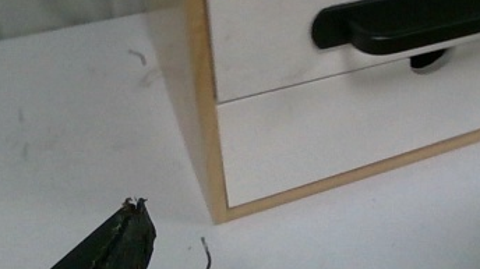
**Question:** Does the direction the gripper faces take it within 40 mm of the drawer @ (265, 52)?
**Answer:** no

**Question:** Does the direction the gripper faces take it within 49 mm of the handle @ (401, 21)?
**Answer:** no

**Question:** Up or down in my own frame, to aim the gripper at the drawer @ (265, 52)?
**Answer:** To aim directly at the drawer @ (265, 52), the end effector must shift, in its own frame, down.

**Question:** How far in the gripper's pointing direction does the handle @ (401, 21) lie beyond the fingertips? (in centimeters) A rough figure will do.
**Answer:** Projected onto the approach axis, the distance from the fingertips to the handle @ (401, 21) comes to 23 cm.

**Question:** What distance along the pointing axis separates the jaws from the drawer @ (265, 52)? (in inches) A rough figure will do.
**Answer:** The forward distance from the fingertips along the gripper's axis to the drawer @ (265, 52) is 8 in.

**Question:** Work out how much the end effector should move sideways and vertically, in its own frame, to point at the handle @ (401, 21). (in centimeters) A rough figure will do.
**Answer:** The alignment correction needed for the handle @ (401, 21) in the gripper frame is 5 cm right and 7 cm down.

